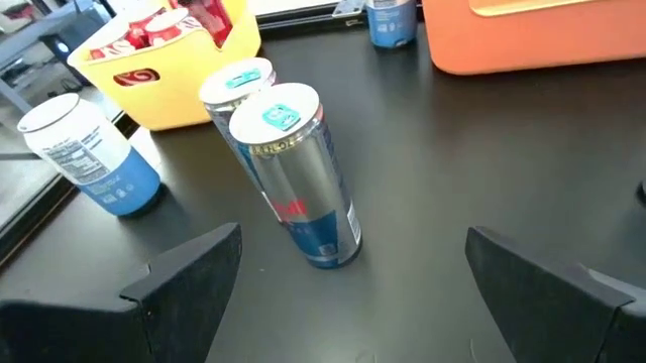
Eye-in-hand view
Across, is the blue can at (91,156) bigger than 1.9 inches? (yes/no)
Yes
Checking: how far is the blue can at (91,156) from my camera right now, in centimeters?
30.2 centimeters
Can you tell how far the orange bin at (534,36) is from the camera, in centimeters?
31.8 centimeters
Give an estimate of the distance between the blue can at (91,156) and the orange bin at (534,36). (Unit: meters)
0.441 meters
